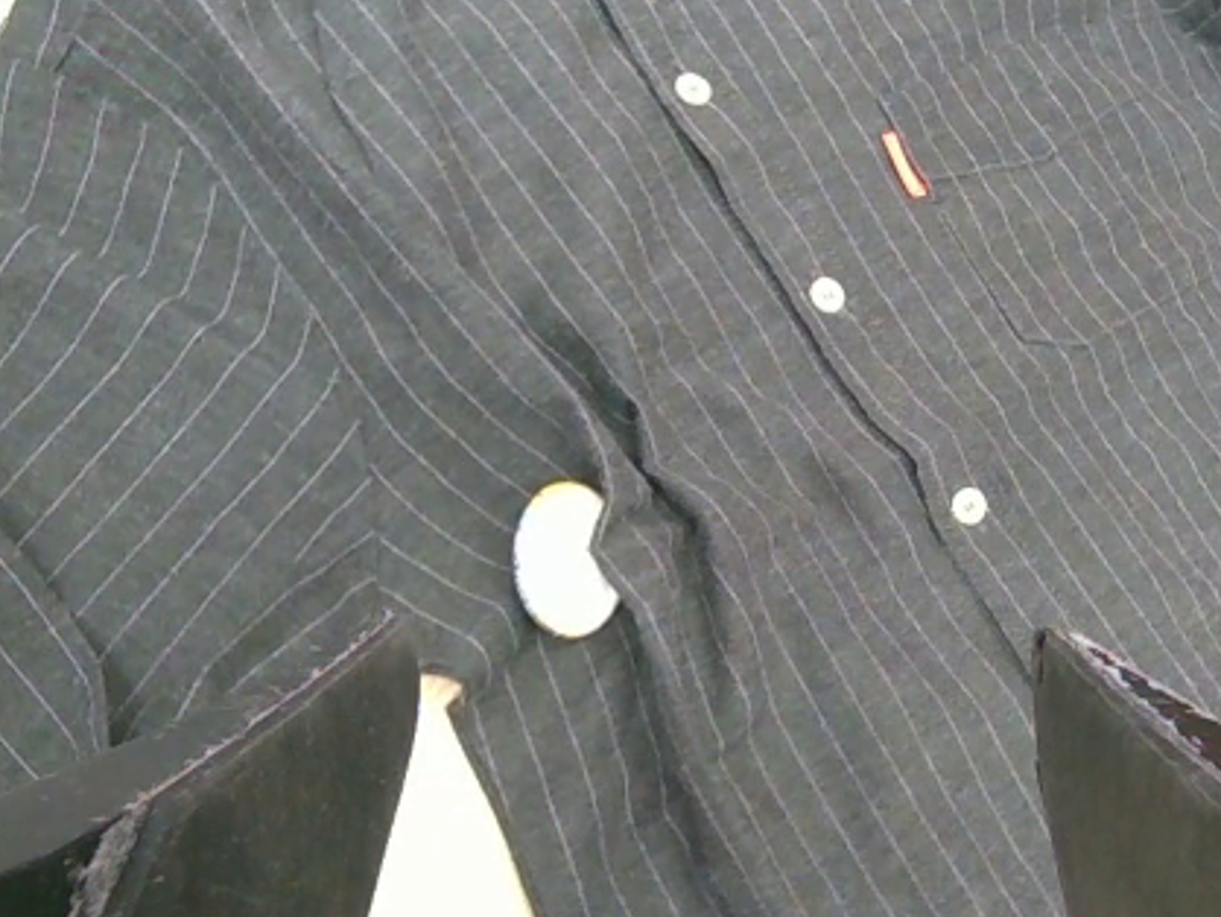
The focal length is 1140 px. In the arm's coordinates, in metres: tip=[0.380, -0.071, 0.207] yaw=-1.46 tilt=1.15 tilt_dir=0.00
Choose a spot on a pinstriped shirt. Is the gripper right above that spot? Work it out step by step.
Pinstriped shirt: pixel (845, 167)
Where the gripper would land: (582, 734)
Error right in the picture ≈ 0.080 m
Error up in the picture ≈ 0.190 m
Picture right, in the arm's axes = (cos(yaw), sin(yaw)) = (cos(-1.46), sin(-1.46)) = (0.111, -0.994)
Picture up, in the arm's axes = (-sin(yaw), cos(yaw)) = (0.994, 0.111)
Move = error right × picture right + error up × picture up = 0.080 × (0.111, -0.994) + 0.190 × (0.994, 0.111) = (0.198, -0.058) m
Goal = tip + move = (0.380, -0.071) + (0.198, -0.058) = (0.578, -0.129) m
Distance to move = √(0.198² + (-0.058)²) = 0.206 m
Lined up (within 0.02 m)? 0.206 ≥ 0.02, so no
